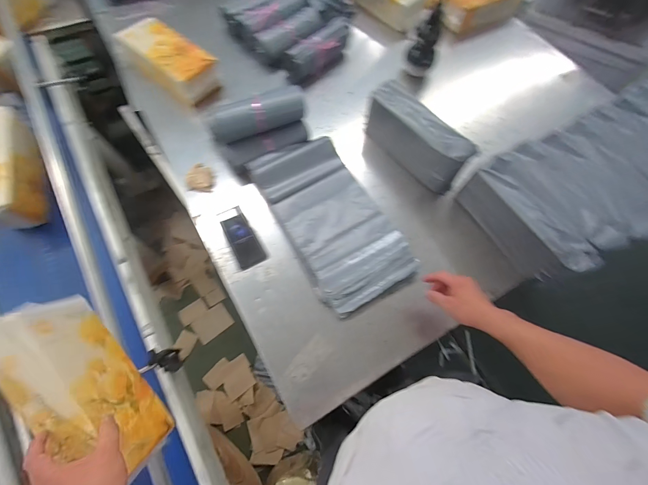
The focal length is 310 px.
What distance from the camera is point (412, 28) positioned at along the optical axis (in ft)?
3.538

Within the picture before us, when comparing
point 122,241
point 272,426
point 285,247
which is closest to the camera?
point 285,247

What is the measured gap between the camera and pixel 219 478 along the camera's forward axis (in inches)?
30.54

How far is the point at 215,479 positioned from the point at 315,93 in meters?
1.145

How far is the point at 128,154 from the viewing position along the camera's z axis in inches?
68.13

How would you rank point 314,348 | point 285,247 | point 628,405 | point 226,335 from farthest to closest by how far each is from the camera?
point 226,335, point 285,247, point 314,348, point 628,405

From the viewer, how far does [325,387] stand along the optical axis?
66.0cm

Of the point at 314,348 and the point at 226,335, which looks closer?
the point at 314,348

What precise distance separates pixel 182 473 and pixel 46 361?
1.483 ft

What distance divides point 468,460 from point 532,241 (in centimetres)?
56.7

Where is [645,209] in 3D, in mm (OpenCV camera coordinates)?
(733, -75, 697)

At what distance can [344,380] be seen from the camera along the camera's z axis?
66.5 cm

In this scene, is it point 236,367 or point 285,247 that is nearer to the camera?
point 285,247

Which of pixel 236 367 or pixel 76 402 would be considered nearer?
pixel 76 402

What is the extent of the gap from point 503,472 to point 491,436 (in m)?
0.041

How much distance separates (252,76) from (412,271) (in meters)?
0.991

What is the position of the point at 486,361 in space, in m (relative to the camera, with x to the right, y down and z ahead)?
(0.761, 0.557, 1.430)

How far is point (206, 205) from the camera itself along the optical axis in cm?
83.4

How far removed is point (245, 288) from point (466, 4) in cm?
126.3

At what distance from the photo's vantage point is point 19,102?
0.868 m

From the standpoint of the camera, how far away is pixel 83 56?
52.59 inches

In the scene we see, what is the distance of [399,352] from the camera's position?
68.0 centimetres

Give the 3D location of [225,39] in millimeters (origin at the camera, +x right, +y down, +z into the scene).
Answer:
(-374, -772, 1158)
